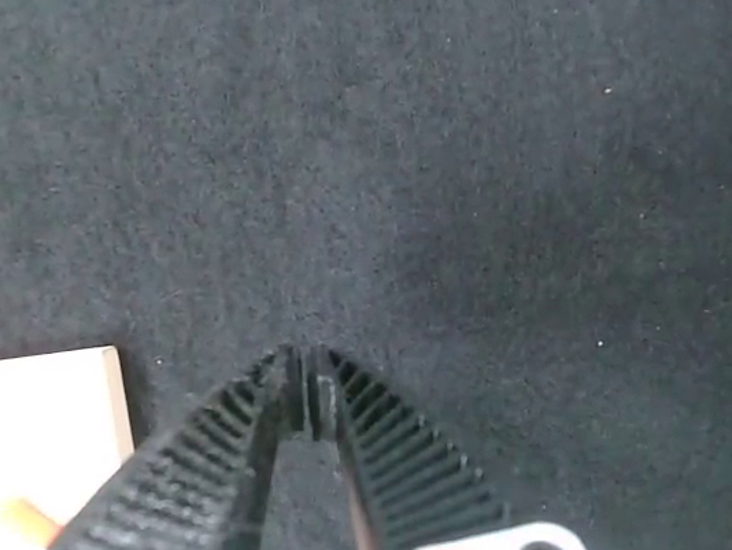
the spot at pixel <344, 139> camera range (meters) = 0.16
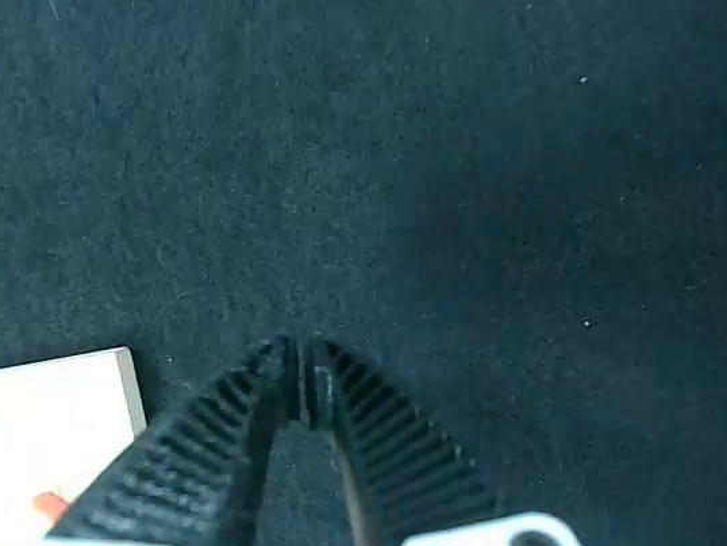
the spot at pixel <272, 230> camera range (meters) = 0.17
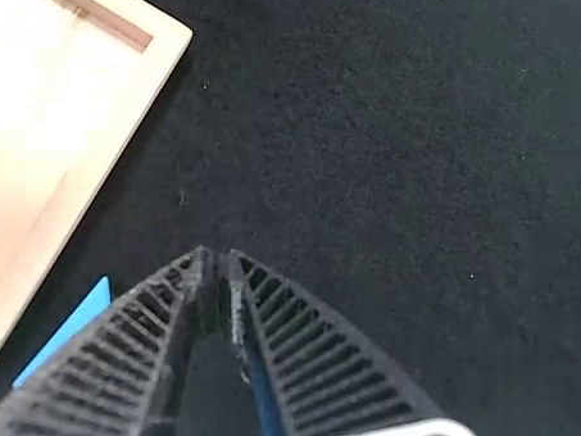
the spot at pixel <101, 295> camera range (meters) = 0.16
